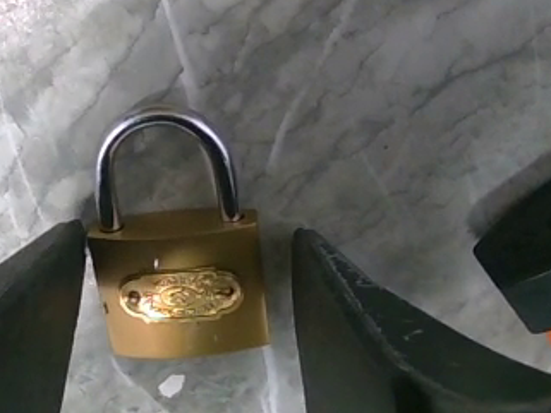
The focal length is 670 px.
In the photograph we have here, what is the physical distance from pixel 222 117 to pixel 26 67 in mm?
42

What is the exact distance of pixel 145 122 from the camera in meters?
0.141

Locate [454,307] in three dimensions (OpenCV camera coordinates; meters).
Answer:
(0.041, 0.023, 0.163)

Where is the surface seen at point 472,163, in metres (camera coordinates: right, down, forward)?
(0.042, -0.009, 0.148)

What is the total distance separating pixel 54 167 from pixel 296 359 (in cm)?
7.4

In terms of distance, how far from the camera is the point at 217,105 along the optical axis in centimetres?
14.0

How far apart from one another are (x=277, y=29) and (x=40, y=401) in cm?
8.3

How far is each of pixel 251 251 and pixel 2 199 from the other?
57 millimetres

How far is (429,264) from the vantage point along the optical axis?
6.21 inches

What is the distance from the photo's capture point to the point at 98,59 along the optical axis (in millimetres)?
135

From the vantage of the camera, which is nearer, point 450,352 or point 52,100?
point 450,352

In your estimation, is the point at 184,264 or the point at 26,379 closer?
the point at 26,379

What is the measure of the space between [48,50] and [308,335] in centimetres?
7.7

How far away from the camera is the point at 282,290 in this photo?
6.29 inches

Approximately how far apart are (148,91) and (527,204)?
3.29 inches

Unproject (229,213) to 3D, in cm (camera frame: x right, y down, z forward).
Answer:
(-1.0, 0.1, 14.7)

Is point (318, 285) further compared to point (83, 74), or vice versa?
point (83, 74)

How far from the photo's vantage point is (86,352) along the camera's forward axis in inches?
6.53

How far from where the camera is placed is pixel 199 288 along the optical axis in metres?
0.148

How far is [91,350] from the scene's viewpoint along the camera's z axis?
0.543ft

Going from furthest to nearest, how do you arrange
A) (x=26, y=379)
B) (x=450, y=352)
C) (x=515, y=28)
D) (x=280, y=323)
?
(x=280, y=323) → (x=515, y=28) → (x=26, y=379) → (x=450, y=352)

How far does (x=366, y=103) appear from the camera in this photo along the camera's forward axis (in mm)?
141

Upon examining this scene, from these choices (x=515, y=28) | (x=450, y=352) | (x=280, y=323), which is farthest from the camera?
(x=280, y=323)
